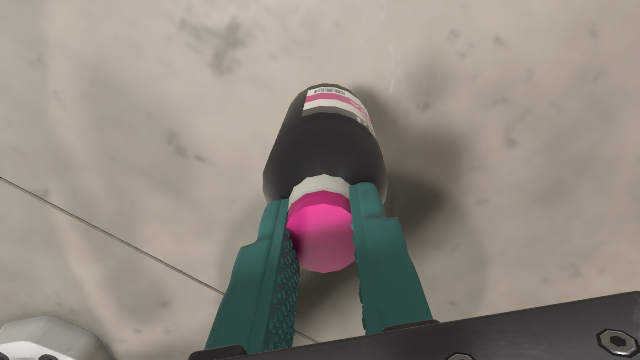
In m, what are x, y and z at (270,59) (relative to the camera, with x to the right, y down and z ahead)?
(-0.049, -0.119, 0.382)

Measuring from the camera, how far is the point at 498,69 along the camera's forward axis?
38.2cm

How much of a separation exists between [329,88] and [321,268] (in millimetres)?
126

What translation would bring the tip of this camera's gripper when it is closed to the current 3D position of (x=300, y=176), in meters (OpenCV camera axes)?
(-0.009, -0.014, -0.003)

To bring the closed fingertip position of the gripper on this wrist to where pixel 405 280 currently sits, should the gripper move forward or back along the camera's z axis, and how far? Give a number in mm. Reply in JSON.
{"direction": "back", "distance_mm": 61}

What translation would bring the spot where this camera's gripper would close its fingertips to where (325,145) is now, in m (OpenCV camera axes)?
(0.000, -0.027, 0.002)

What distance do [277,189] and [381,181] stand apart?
44mm

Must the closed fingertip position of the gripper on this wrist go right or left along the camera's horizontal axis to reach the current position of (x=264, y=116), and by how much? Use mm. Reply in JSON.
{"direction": "left", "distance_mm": 60}

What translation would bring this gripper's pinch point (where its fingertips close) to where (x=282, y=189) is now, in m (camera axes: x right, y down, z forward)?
(-0.017, -0.009, 0.003)

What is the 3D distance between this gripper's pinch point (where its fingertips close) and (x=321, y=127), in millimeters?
36

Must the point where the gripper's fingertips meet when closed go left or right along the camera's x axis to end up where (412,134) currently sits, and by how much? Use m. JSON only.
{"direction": "right", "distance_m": 0.097}

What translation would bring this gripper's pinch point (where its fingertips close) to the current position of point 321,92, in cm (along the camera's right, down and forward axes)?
(-0.1, -6.3, 6.6)

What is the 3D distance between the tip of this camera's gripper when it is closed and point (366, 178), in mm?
22

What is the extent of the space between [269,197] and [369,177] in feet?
0.146

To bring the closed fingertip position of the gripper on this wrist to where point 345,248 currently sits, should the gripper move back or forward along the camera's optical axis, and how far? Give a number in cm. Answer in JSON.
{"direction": "back", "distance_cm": 1.8}

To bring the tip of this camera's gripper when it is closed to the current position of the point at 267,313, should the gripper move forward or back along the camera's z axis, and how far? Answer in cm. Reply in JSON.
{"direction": "back", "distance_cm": 5.9}

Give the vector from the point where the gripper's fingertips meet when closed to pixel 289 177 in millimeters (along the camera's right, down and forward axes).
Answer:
(-14, -14, 1)

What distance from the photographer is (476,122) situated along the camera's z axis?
0.405m

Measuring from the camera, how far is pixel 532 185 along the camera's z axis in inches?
17.08

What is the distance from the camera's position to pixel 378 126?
0.408 meters
